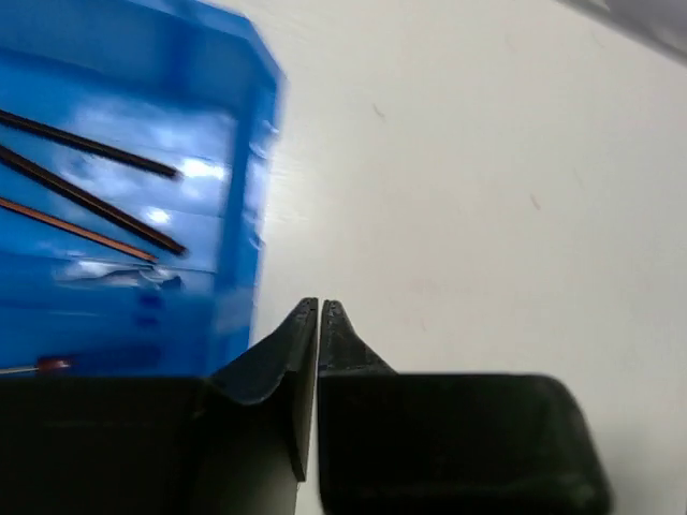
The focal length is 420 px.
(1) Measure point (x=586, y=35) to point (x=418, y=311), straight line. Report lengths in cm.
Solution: 36.2 centimetres
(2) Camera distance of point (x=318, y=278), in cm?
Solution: 35.2 centimetres
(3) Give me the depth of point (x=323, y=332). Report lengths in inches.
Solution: 4.3 inches
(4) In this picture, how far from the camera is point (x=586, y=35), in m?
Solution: 0.459 metres
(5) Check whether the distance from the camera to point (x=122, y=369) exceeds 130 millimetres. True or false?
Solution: true
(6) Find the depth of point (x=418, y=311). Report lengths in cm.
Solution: 39.5 centimetres
